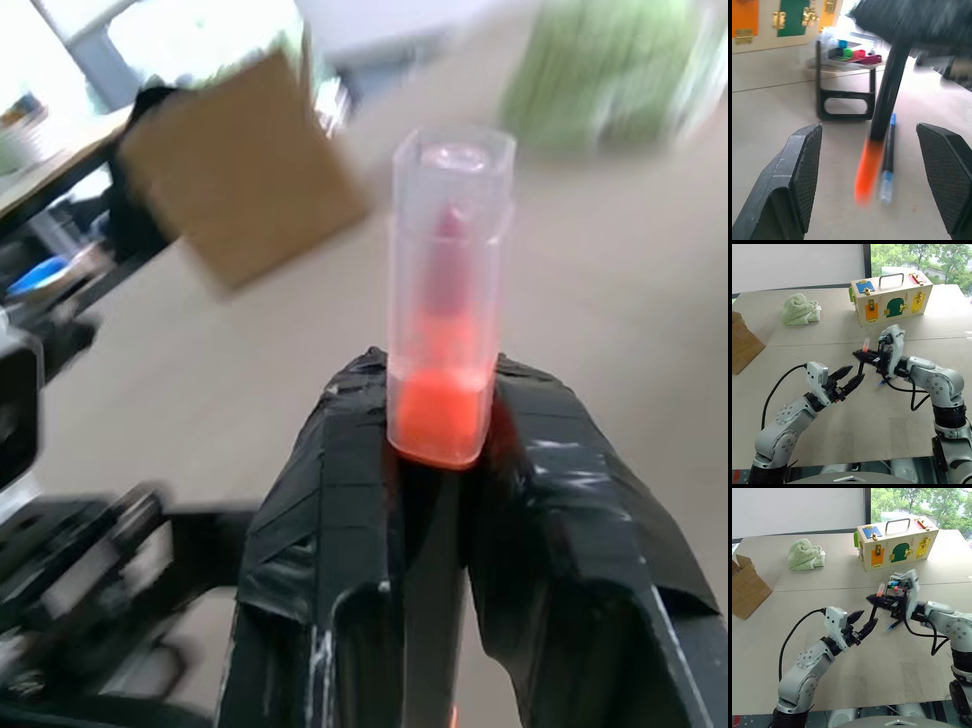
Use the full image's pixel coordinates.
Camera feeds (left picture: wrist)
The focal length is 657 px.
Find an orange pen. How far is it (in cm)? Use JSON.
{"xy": [452, 289], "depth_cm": 6.3}
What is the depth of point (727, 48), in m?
0.385
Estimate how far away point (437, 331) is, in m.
0.064
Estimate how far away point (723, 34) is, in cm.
39.4
